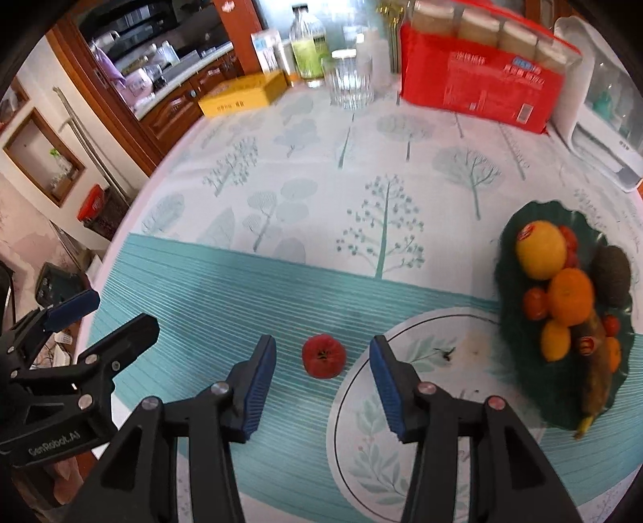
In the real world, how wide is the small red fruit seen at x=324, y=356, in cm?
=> My estimate is 3.3cm.
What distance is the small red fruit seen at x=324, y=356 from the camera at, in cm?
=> Looks like 16.9cm.
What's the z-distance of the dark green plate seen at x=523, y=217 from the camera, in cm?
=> It's roughly 18.1cm from the lens.
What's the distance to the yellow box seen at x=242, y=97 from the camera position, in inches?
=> Somewhere near 14.9in.
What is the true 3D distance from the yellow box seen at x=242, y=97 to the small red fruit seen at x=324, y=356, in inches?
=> roughly 19.5in
